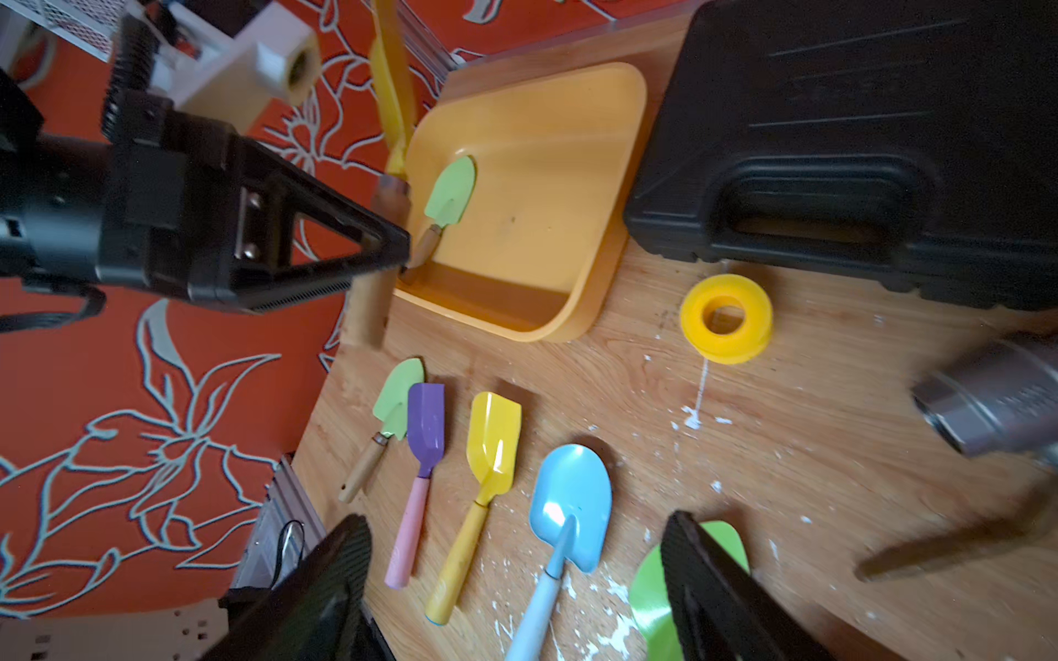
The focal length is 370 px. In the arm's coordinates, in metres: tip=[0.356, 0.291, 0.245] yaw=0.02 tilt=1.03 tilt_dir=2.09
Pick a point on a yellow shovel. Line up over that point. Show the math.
Yellow shovel: at (494, 411)
Where the gripper would land: (720, 506)
Offset right in the image ≈ -0.191 m
Offset up in the image ≈ 0.077 m
Image right, in the arm's axes = (cos(yaw), sin(yaw)) = (cos(0.02), sin(0.02)) = (1.000, 0.020)
Image up, in the arm's axes = (-sin(yaw), cos(yaw)) = (-0.020, 1.000)
Move = offset right × image right + offset up × image up = -0.191 × (1.000, 0.020) + 0.077 × (-0.020, 1.000) = (-0.193, 0.073) m
Goal = tip + move = (0.356, 0.291) + (-0.193, 0.073) = (0.163, 0.364) m
Distance to move = √((-0.193)² + 0.073²) = 0.206 m
Lined up already (within 0.02 m)? 0.206 ≥ 0.02, so no
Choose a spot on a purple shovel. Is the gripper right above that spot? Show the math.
Purple shovel: at (427, 393)
Where the gripper would land: (720, 506)
Offset right in the image ≈ -0.296 m
Offset up in the image ≈ 0.107 m
Image right, in the arm's axes = (cos(yaw), sin(yaw)) = (cos(0.02), sin(0.02)) = (1.000, 0.020)
Image up, in the arm's axes = (-sin(yaw), cos(yaw)) = (-0.020, 1.000)
Move = offset right × image right + offset up × image up = -0.296 × (1.000, 0.020) + 0.107 × (-0.020, 1.000) = (-0.298, 0.101) m
Goal = tip + move = (0.356, 0.291) + (-0.298, 0.101) = (0.058, 0.392) m
Distance to move = √((-0.298)² + 0.101²) = 0.315 m
Lined up (within 0.02 m)? 0.315 ≥ 0.02, so no
